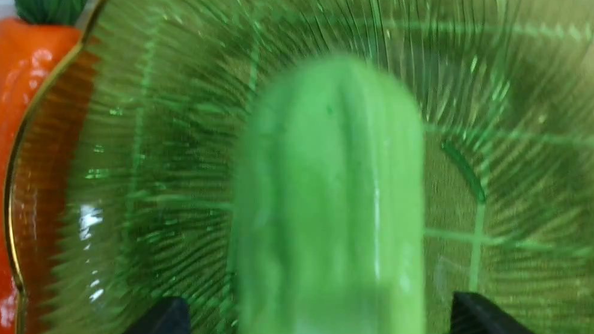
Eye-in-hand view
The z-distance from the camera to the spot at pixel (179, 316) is 10.7 centimetres.
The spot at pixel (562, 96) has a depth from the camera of 20.2 centimetres.
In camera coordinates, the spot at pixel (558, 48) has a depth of 20.1 centimetres.
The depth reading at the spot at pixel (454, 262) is 21.0 centimetres.
